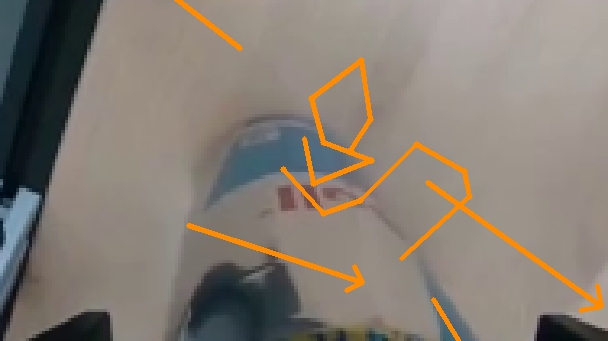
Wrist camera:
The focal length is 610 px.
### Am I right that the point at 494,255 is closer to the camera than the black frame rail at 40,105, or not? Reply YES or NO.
NO.

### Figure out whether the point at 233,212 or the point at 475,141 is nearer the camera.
The point at 233,212.

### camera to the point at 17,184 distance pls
18.4 centimeters.

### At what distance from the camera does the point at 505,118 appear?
19.7 centimeters.

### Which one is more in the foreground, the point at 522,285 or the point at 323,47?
The point at 323,47.

